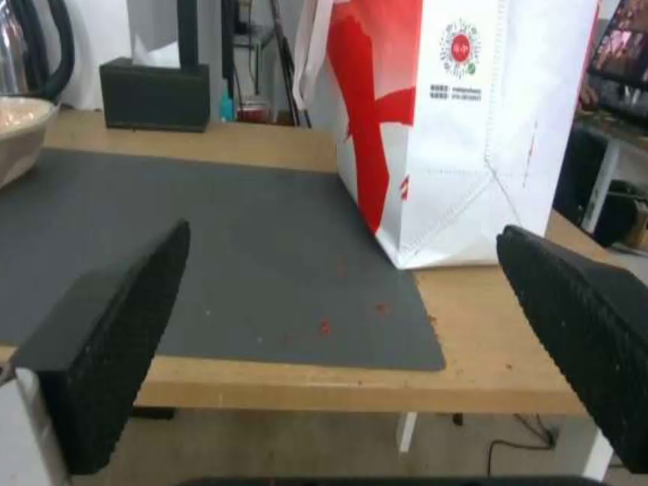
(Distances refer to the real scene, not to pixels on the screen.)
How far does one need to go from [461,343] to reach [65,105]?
94.3 cm

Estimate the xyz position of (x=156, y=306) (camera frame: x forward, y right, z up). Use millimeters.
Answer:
(95, -44, -13)

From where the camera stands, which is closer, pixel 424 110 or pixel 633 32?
pixel 424 110

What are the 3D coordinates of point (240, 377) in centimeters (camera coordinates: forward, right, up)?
(29.2, -6.7, -8.0)

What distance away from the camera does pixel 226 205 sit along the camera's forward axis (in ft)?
1.743

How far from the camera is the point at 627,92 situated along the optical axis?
1.552m

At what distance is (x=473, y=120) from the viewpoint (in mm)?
402

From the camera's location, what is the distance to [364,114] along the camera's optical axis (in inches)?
16.85

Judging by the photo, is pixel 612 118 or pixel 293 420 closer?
pixel 293 420

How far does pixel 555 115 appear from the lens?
41.0cm

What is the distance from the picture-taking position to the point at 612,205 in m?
1.683

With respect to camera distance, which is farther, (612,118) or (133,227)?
(612,118)

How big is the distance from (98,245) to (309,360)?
0.902 ft

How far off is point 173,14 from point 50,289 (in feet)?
2.649

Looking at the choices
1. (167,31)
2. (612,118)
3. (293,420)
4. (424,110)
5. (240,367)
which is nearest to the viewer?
(240,367)

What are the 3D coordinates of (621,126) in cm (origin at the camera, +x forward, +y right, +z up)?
(150.8, 119.9, 35.4)

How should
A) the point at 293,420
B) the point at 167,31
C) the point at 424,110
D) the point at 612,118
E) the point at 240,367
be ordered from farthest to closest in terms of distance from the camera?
the point at 612,118 > the point at 293,420 > the point at 167,31 > the point at 424,110 > the point at 240,367

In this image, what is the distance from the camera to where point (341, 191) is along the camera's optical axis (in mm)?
620

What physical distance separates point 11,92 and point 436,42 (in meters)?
0.809

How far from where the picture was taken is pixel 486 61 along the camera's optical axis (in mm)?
387

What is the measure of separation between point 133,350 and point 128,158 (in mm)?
631

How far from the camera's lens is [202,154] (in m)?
0.691

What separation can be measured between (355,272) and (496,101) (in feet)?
0.676
